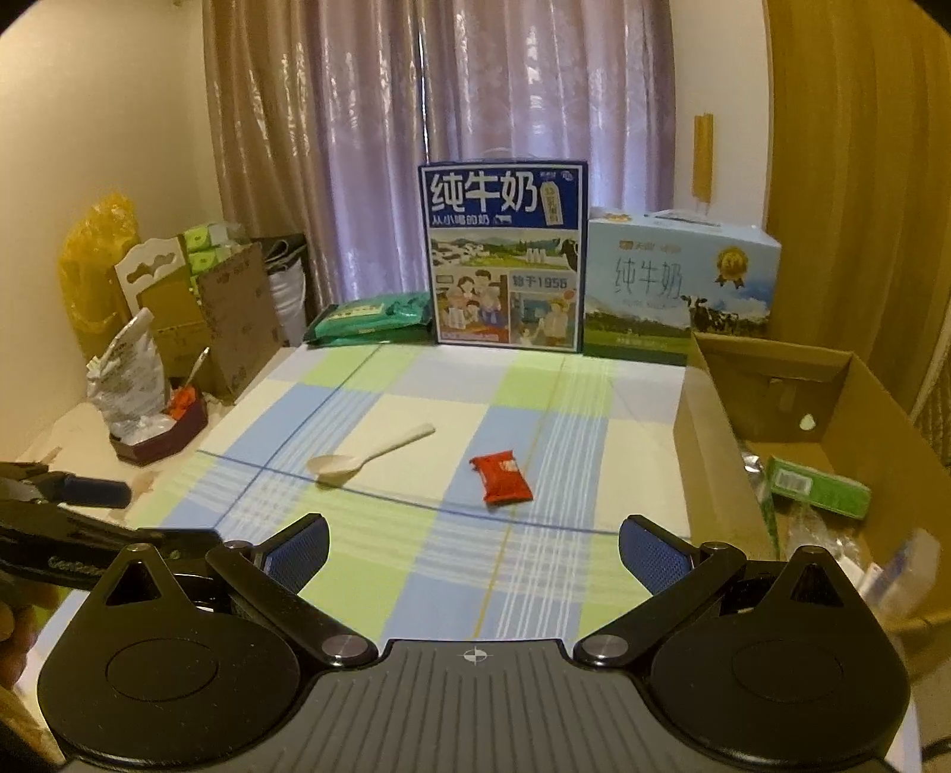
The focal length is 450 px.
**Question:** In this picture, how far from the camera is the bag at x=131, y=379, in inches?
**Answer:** 37.6 inches

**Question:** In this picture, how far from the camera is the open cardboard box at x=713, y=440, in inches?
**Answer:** 12.5 inches

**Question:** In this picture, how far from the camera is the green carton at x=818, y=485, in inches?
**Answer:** 12.9 inches

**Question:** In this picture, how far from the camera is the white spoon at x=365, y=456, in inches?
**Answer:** 19.0 inches

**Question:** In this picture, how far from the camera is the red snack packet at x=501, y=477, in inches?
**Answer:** 16.7 inches

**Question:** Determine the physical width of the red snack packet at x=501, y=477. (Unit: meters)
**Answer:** 0.039 meters

